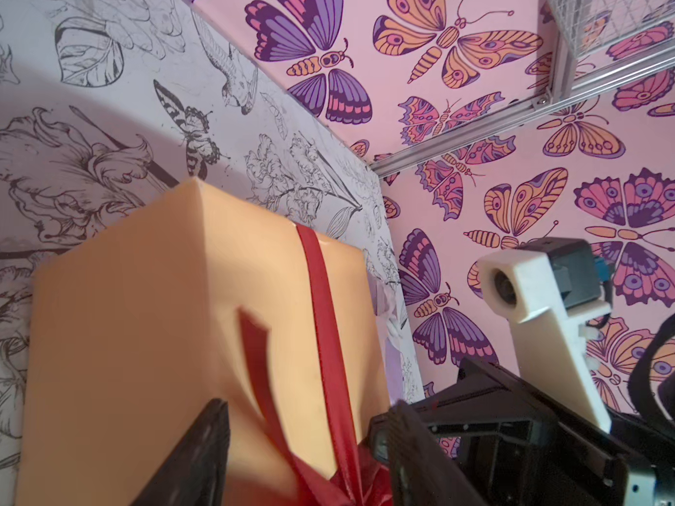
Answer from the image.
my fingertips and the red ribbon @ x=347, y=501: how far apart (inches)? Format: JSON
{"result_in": 2.7}
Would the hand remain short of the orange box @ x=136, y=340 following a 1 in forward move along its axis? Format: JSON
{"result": true}
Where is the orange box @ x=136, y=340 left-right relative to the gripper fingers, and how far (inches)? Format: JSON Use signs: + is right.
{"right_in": -2.8}
